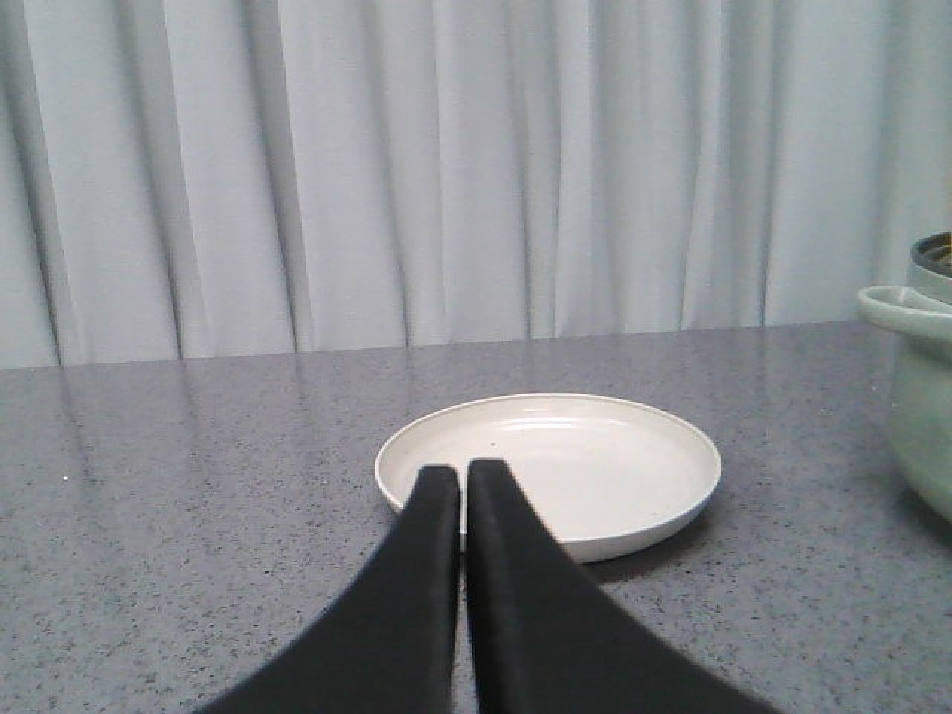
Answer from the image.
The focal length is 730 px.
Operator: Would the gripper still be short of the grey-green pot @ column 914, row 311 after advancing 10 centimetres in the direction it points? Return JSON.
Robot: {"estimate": true}
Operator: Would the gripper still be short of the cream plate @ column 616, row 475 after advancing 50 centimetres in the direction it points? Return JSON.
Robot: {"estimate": false}
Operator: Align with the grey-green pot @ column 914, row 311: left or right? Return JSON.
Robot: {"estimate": "right"}
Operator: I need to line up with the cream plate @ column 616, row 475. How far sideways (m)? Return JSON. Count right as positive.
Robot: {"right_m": 0.101}
